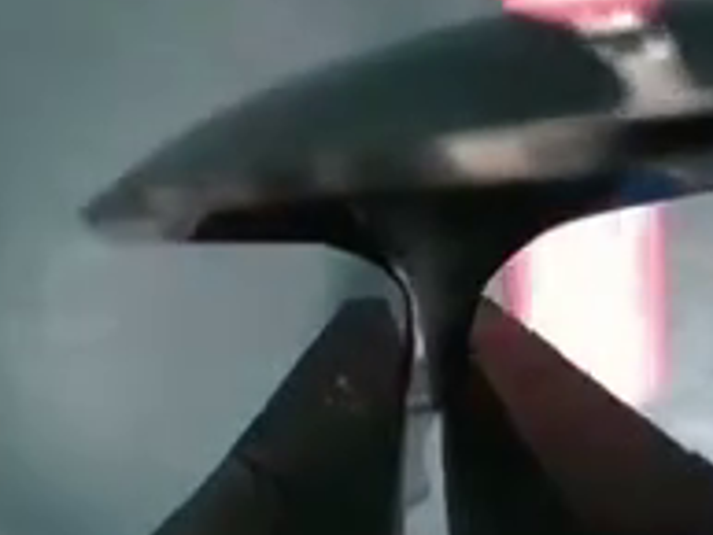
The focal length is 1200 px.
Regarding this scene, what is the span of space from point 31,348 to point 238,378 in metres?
0.031

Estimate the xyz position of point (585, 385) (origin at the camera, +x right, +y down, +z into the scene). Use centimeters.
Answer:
(1.6, 0.8, 8.5)

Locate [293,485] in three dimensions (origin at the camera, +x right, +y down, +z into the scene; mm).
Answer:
(-4, 12, 70)

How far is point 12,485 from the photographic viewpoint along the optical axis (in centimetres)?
19.6

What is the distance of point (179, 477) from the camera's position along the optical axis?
7.75 inches

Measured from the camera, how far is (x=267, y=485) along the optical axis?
0.070 meters

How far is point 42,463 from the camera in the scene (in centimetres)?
19.3

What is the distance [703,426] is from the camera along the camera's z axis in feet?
0.633

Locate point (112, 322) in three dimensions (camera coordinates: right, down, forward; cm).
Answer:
(-3.6, 0.8, 17.8)

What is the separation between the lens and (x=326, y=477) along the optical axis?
0.231ft

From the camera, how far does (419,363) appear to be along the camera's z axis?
0.304ft

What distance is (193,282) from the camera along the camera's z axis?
17.3 centimetres

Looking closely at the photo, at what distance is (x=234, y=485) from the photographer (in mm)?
70
